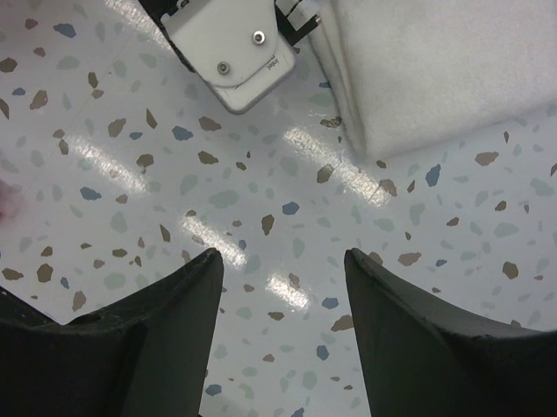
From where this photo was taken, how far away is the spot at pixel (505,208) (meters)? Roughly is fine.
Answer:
0.33 m
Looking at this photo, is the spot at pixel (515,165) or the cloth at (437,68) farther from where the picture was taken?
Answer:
the spot at pixel (515,165)
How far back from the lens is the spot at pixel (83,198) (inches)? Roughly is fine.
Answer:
13 in
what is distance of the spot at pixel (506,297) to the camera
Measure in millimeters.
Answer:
334 mm
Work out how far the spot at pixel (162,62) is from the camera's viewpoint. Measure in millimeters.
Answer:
313 mm
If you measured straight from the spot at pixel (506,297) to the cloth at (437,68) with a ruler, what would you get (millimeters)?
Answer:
232 mm
